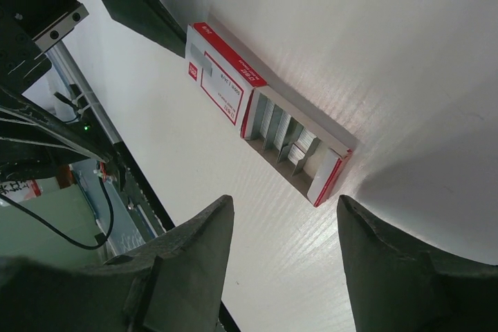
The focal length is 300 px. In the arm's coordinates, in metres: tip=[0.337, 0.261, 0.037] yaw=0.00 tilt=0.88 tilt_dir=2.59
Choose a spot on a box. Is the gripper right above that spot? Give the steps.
Box: pixel (288, 131)
Where the gripper would land: (308, 187)
Error right in the image: about -0.018 m
Error up in the image: about 0.026 m
Image right, in the arm's axes = (cos(yaw), sin(yaw)) = (cos(0.00), sin(0.00)) = (1.000, 0.000)
Image up, in the arm's axes = (-sin(yaw), cos(yaw)) = (0.000, 1.000)
Move = error right * image right + error up * image up = -0.018 * (1.000, 0.000) + 0.026 * (0.000, 1.000) = (-0.018, 0.026) m
Target = tip + move = (0.337, 0.261) + (-0.018, 0.026) = (0.319, 0.287) m
Distance to move = sqrt((-0.018)^2 + 0.026^2) = 0.032 m
Lined up (within 0.02 m)? 0.032 >= 0.02, so no
